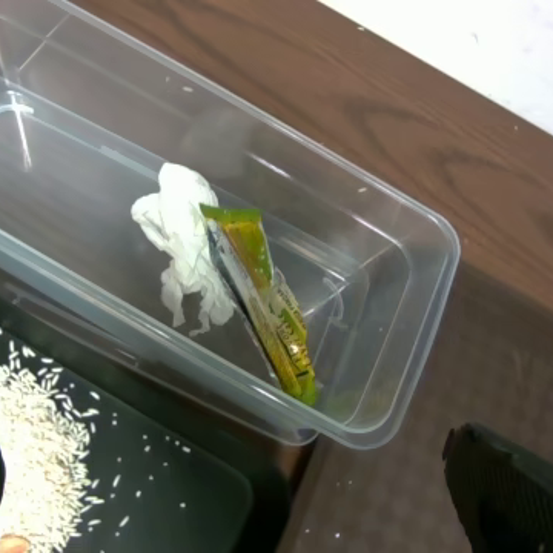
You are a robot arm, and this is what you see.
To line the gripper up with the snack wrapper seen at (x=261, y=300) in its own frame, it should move 2.5 centimeters right and 7.0 centimeters down.
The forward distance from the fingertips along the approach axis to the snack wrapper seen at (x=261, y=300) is 19.0 centimeters.
